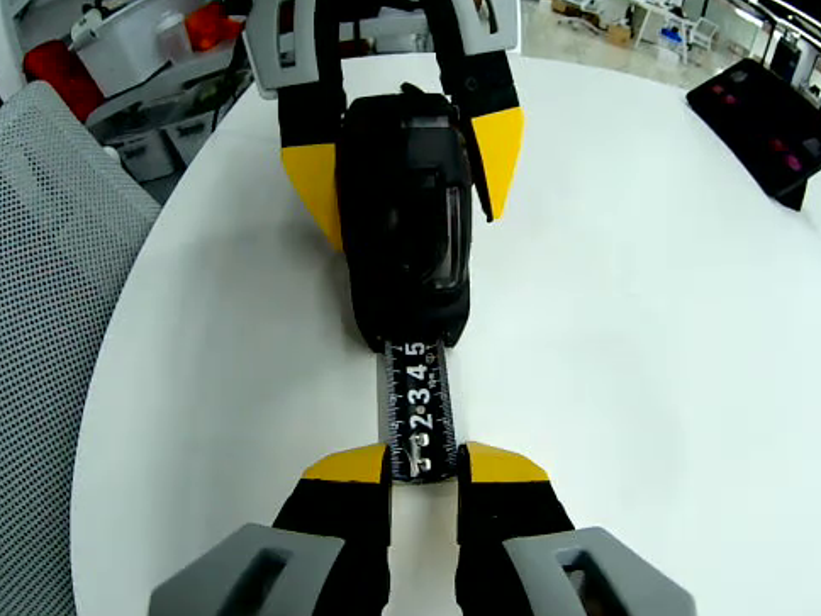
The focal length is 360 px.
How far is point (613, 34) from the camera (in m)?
2.943
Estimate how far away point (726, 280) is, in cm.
17.4
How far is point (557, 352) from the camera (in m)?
0.153
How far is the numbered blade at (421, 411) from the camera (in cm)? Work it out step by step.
Real size ≈ 2.3 cm
Endpoints: (389, 414), (452, 410)
Size in pixels = sqrt((452 - 389)^2 + (414 - 410)^2) = 63 px
Distance from the camera = focal length * real size / size in pixels = 360 * 2.3 / 63 = 13.1 cm
